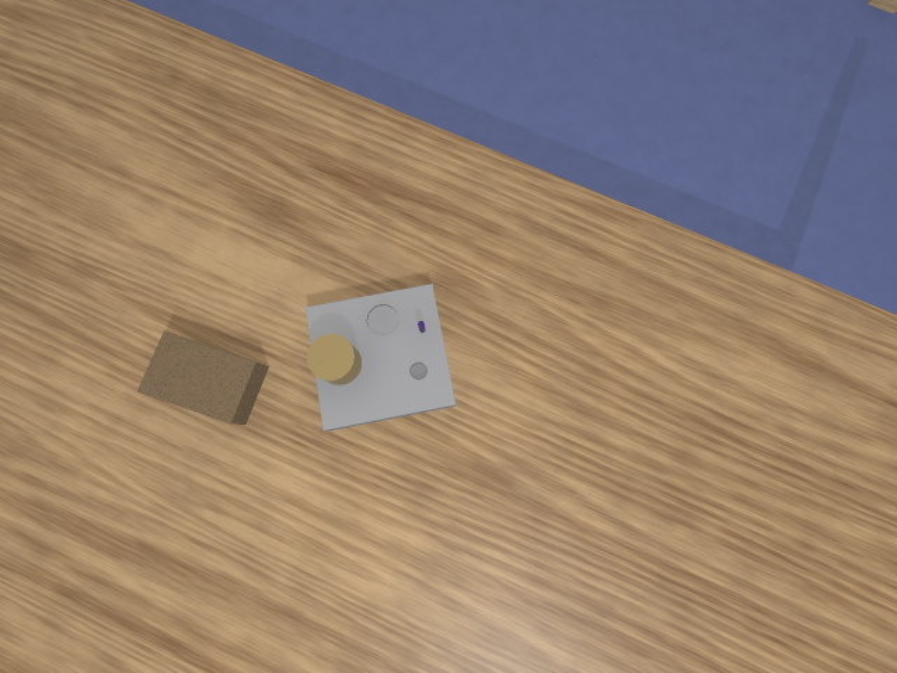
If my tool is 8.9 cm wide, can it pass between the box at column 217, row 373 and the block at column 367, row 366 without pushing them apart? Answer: no
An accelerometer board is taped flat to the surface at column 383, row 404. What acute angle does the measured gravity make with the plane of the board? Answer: 90 deg
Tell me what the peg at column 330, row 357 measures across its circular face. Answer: 4.8 cm
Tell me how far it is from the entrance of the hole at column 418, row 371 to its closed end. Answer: 1.0 cm
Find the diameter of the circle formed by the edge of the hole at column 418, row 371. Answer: 2.0 cm
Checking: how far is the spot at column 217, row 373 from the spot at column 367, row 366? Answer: 16.2 cm
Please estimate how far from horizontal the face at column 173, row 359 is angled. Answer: 0 deg
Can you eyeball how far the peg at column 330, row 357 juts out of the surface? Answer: 4.8 cm
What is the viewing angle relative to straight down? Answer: 11 deg
